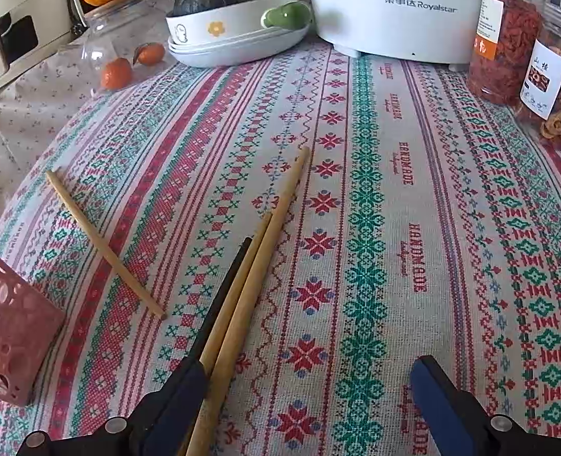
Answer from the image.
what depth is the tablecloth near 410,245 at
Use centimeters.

Approximately 14.6 centimeters.

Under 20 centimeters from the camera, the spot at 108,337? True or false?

True.

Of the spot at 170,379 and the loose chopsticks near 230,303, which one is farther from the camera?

The loose chopsticks near 230,303 is further away.

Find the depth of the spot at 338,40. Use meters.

0.289 meters, roughly.

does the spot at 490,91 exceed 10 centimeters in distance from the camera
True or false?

True.

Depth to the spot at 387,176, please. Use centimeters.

17.9 centimeters or so.

